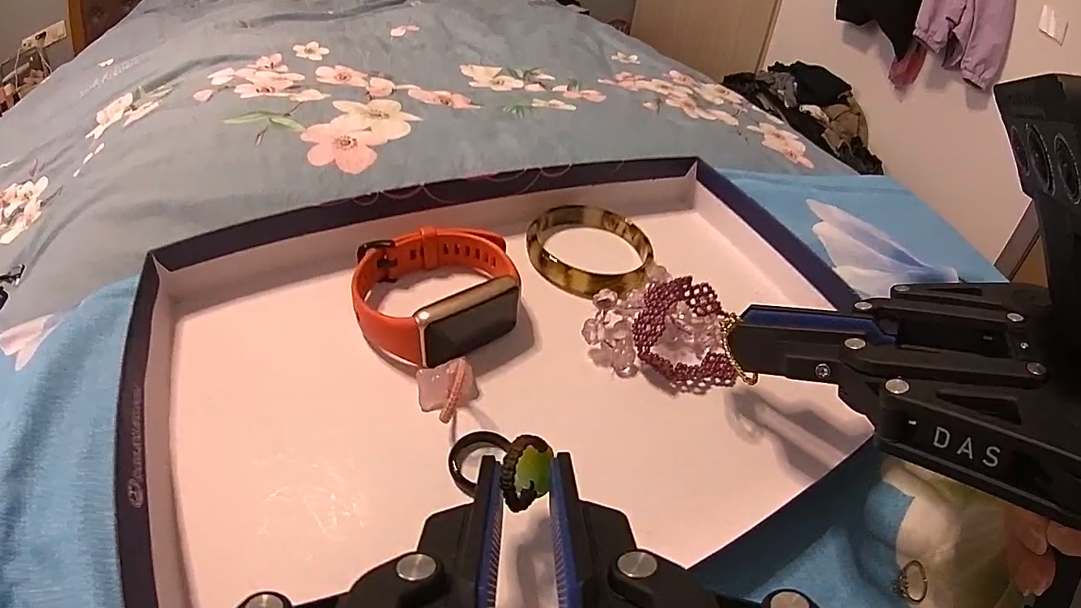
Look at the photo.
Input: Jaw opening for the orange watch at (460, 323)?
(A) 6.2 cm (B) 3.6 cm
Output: A
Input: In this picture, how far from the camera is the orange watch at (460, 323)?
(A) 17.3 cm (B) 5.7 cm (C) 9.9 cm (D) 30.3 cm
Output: A
